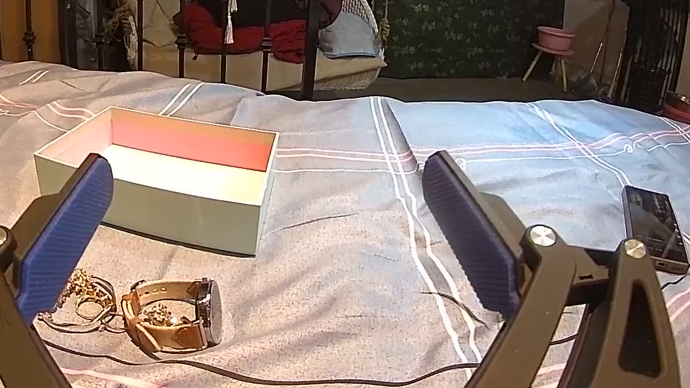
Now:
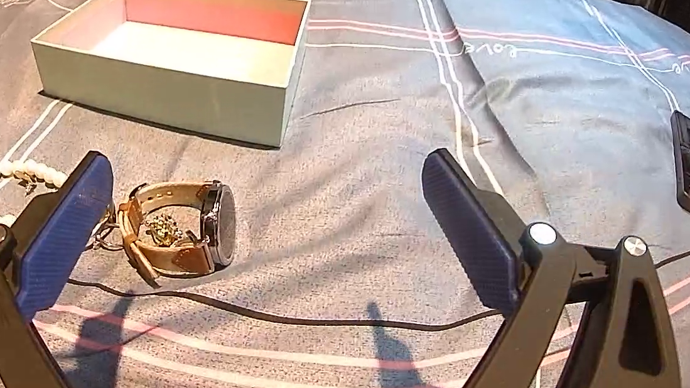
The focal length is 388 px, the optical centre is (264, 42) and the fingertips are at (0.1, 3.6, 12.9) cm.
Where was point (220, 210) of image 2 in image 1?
[211, 298]
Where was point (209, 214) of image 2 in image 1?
[202, 300]
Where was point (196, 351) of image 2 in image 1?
out of view
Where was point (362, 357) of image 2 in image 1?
out of view
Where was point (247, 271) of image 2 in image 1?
[234, 345]
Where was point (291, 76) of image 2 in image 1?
[263, 197]
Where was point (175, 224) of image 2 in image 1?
[170, 313]
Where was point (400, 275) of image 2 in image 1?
[364, 347]
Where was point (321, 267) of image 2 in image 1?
[296, 341]
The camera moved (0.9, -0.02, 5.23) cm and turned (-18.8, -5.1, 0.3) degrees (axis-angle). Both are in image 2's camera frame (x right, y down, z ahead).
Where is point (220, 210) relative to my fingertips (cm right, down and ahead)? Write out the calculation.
In image 1: (211, 298)
Lens distortion: too large to triangulate
Depth by eye ≈ 16.2 cm
Right of the camera ≈ -2.0 cm
Down from the camera ≈ 7.6 cm
Offset = (right, down, depth) - fingertips = (-2.0, 7.6, 16.2) - (0.1, 3.6, 12.9) = (-2.1, 4.0, 3.3) cm
Between the fingers? no
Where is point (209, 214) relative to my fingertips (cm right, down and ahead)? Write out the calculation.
In image 1: (202, 300)
Lens distortion: too large to triangulate
Depth by eye ≈ 15.6 cm
Right of the camera ≈ -2.4 cm
Down from the camera ≈ 7.5 cm
Offset = (right, down, depth) - fingertips = (-2.4, 7.5, 15.6) - (0.1, 3.6, 12.9) = (-2.5, 3.9, 2.7) cm
Between the fingers? no
